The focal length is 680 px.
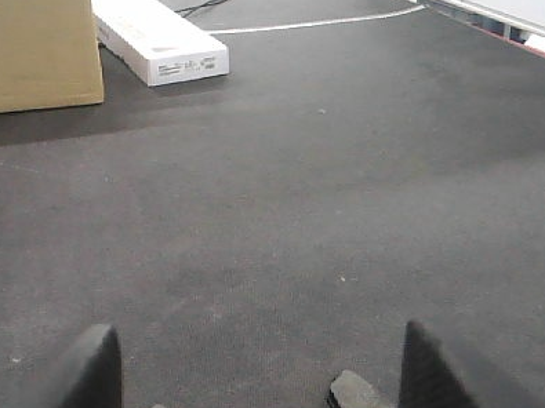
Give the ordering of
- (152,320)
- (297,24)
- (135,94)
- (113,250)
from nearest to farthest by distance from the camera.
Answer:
(152,320) → (113,250) → (135,94) → (297,24)

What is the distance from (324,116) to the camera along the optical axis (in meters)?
0.979

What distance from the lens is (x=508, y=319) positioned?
56.9 cm

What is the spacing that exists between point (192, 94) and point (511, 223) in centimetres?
55.2

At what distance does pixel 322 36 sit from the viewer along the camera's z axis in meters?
1.369

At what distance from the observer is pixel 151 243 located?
67.7 centimetres

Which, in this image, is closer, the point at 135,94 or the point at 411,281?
the point at 411,281

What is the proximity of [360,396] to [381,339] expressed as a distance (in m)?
0.080

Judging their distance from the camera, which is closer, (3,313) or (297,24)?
(3,313)

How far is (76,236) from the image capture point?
689 millimetres

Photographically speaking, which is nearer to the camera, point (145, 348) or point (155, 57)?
point (145, 348)

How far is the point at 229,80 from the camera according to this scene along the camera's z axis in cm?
112.2

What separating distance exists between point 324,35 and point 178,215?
0.761 meters

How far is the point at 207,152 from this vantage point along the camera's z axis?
2.855ft

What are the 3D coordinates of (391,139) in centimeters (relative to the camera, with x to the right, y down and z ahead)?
(15.7, -8.5, 90.4)

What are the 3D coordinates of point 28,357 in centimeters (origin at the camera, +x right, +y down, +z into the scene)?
(-19.0, 11.9, 53.0)

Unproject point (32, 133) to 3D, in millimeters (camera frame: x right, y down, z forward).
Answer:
(-330, -98, 933)

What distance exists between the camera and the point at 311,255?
654 millimetres

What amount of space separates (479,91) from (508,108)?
75 mm

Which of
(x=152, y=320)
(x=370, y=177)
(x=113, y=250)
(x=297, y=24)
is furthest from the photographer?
(x=297, y=24)

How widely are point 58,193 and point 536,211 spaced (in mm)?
523

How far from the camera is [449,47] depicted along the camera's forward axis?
128.2cm
